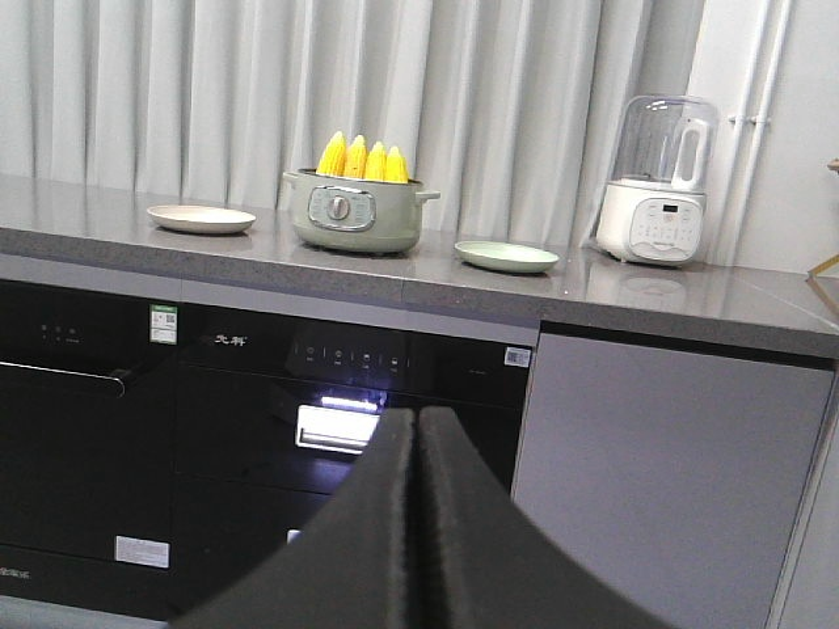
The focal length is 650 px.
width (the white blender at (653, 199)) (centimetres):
21
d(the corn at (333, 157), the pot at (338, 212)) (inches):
7
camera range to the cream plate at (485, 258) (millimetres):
1158
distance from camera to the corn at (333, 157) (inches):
50
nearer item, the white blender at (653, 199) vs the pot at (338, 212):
pot
